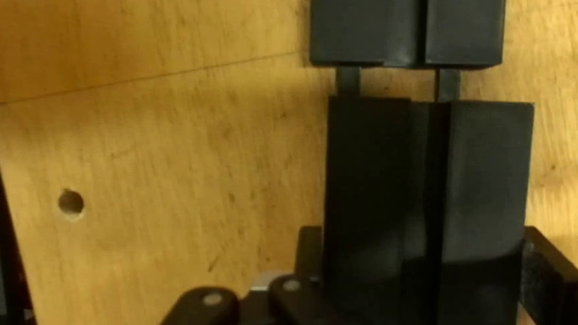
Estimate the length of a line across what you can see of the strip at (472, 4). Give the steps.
True size ≈ 2.4 cm
Edge pixels: (427, 2), (505, 6)
Apparent size = √((505 − 427)² + (6 − 2)²) = 78 px
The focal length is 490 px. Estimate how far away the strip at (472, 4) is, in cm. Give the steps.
Depth = focal length × true size ÷ apparent size = 490 × 2.4 ÷ 78 = 15.1 cm
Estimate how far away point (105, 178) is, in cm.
18.2
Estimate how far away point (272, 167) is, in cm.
18.1
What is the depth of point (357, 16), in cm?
14.8
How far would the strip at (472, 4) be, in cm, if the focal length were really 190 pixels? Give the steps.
Depth = focal length × true size ÷ apparent size = 190 × 2.4 ÷ 78 = 5.8 cm
